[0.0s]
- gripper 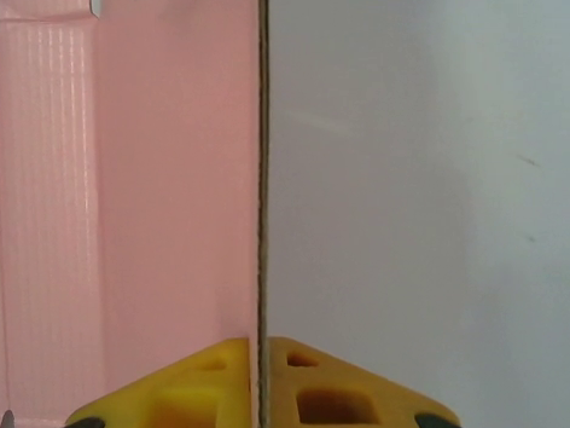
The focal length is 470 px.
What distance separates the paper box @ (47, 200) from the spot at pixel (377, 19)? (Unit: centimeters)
My estimate is 17.9 centimeters.
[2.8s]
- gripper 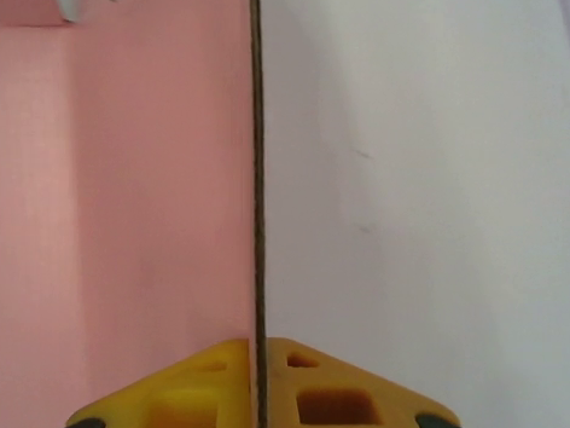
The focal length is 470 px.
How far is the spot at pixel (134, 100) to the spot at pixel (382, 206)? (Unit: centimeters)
15.5 centimeters or so.
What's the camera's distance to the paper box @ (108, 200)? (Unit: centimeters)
Roughly 15.4 centimeters from the viewpoint.
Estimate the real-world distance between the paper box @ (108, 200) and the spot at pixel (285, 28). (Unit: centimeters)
It comes to 13.4 centimeters.
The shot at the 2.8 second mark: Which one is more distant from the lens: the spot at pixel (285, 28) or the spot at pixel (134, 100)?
The spot at pixel (285, 28) is the more distant one.
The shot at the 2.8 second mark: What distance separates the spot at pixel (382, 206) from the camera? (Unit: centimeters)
Maybe 25.8 centimeters.
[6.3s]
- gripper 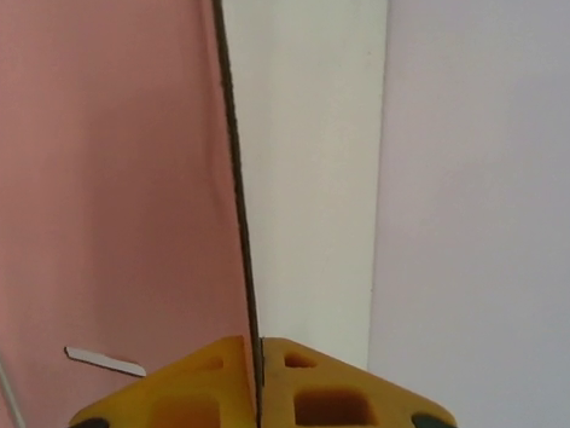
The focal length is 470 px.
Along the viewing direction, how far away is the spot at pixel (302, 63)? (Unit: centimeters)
I'd estimate 24.3 centimeters.
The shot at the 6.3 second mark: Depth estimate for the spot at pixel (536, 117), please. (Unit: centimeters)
Approximately 28.2 centimeters.
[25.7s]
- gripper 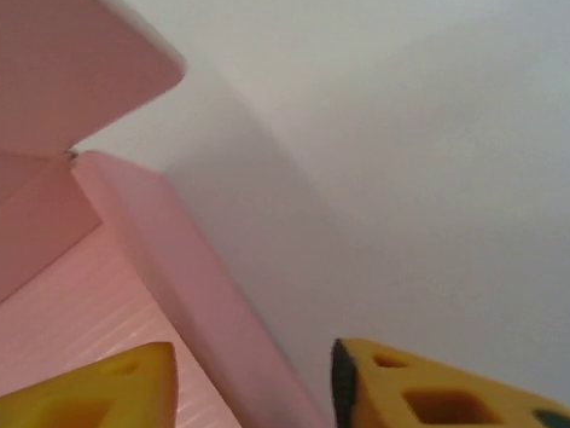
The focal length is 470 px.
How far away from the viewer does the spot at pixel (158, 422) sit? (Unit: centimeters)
Depth: 8.1 centimeters.
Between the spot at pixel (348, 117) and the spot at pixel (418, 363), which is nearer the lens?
The spot at pixel (418, 363), it seems.
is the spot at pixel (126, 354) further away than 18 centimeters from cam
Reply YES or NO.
NO
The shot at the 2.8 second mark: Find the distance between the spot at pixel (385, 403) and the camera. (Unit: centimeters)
The camera is 7.0 centimeters from the spot at pixel (385, 403).
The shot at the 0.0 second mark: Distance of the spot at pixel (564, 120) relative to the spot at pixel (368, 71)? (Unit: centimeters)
Close to 11.1 centimeters.
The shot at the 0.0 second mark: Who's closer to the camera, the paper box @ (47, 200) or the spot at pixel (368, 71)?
Should be the paper box @ (47, 200).
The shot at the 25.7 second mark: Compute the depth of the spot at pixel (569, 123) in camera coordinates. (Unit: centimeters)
Looks like 12.5 centimeters.
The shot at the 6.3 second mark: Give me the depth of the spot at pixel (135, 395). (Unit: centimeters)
It's about 7.1 centimeters away.
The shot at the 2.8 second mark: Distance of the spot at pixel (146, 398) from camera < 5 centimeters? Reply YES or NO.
NO
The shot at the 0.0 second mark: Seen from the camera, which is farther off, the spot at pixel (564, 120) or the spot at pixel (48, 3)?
The spot at pixel (564, 120) lies farther out.
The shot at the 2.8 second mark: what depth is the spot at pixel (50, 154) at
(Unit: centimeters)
Its depth is about 16.0 centimeters.
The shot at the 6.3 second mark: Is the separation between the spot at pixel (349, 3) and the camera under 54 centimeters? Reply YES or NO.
YES
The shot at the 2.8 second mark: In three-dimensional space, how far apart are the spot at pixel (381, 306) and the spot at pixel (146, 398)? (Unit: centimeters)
The distance is about 19.6 centimeters.
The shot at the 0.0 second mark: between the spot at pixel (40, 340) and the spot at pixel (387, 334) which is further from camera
Probably the spot at pixel (387, 334).
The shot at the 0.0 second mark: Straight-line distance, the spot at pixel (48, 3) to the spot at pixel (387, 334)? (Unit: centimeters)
approx 19.1 centimeters
